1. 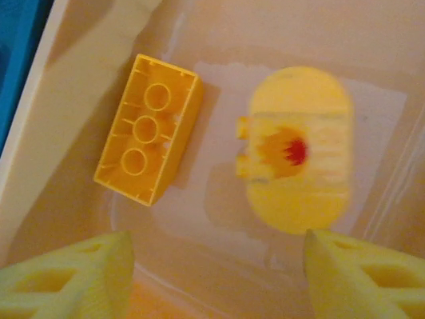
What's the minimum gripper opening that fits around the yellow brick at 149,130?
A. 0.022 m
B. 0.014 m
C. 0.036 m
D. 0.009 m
C. 0.036 m
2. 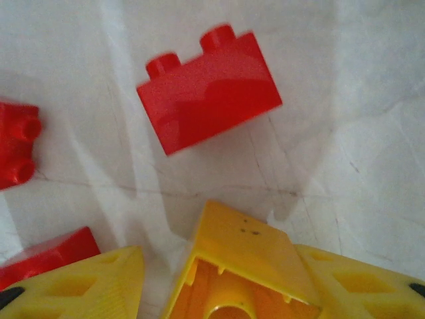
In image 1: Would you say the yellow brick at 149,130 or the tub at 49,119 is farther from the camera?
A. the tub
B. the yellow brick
B. the yellow brick
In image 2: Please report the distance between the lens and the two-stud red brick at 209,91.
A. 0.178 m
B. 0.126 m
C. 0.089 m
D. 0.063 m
D. 0.063 m
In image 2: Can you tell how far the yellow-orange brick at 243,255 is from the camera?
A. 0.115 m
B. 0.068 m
B. 0.068 m
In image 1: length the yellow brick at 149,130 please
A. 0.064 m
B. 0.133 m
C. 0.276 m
A. 0.064 m
